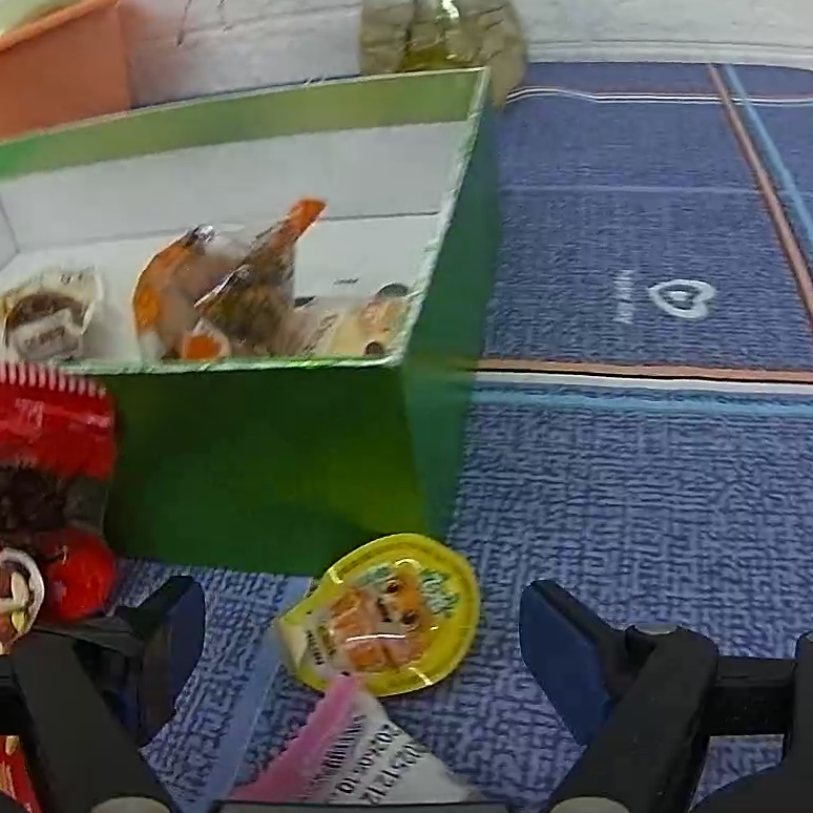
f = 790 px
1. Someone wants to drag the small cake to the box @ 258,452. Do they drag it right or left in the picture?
right
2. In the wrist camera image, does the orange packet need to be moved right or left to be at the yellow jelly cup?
right
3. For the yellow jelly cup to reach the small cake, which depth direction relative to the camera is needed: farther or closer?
farther
